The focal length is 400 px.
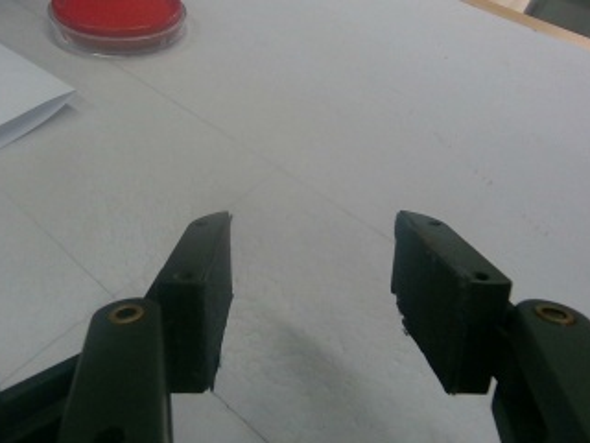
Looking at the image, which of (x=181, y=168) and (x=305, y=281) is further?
(x=181, y=168)

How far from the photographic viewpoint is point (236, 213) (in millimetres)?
166

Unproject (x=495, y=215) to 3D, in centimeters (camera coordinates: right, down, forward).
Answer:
(9.3, -0.3, 19.1)

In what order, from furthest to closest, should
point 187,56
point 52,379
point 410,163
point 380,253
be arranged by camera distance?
point 187,56
point 410,163
point 380,253
point 52,379

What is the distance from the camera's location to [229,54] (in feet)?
0.805

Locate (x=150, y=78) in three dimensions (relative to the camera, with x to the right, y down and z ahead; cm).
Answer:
(-8.0, -7.9, 21.7)

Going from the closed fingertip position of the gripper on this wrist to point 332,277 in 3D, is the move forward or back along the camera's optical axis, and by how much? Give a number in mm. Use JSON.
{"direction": "forward", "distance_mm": 41}

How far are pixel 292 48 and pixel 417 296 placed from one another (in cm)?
21.7

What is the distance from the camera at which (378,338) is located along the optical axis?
14.0 centimetres

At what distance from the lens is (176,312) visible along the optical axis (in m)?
0.070

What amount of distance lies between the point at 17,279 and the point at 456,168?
0.198 m

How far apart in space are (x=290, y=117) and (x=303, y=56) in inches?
2.66

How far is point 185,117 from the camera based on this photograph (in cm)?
20.1

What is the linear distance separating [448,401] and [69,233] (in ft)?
0.477

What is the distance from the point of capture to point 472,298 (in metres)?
0.070

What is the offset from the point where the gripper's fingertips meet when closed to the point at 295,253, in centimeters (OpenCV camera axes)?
(-0.4, 0.6, 4.5)

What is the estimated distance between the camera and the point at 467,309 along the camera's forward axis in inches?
2.80

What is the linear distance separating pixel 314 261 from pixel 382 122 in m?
0.105

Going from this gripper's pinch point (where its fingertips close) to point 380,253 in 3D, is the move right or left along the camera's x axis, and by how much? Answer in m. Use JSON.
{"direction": "right", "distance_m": 0.031}

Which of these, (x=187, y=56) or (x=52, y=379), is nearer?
(x=52, y=379)

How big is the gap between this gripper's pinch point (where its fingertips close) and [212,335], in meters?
0.045

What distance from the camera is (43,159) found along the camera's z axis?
16.8 centimetres

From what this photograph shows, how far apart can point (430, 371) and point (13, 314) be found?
137 millimetres

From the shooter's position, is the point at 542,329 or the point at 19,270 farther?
the point at 19,270

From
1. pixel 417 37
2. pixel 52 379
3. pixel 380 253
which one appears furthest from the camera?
pixel 417 37

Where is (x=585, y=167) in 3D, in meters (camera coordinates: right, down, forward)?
(0.161, -0.030, 0.228)

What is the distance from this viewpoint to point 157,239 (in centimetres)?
15.2
